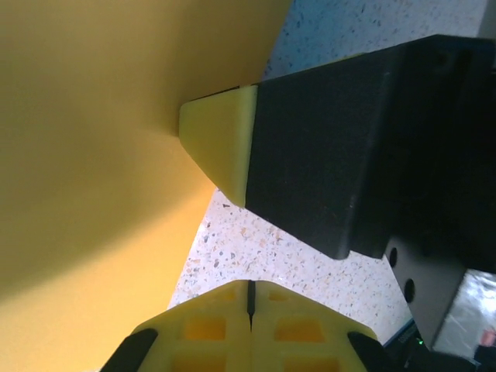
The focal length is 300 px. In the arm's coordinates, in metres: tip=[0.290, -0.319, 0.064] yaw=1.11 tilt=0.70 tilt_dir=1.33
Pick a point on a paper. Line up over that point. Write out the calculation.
Paper: pixel (93, 154)
Going straight down, the gripper lands at: (177, 235)
Error right in the picture ≈ -0.028 m
Error up in the picture ≈ 0.040 m
Picture right, in the arm's axes = (cos(yaw), sin(yaw)) = (cos(1.11), sin(1.11)) = (0.445, 0.896)
Picture up, in the arm's axes = (-sin(yaw), cos(yaw)) = (-0.896, 0.445)
Move = error right × picture right + error up × picture up = -0.028 × (0.445, 0.896) + 0.040 × (-0.896, 0.445) = (-0.048, -0.007) m
Target = tip + move = (0.290, -0.319) + (-0.048, -0.007) = (0.242, -0.326) m
Distance to move = √((-0.048)² + (-0.007)²) = 0.049 m
Already lined up (within 0.02 m)? 0.049 ≥ 0.02, so no
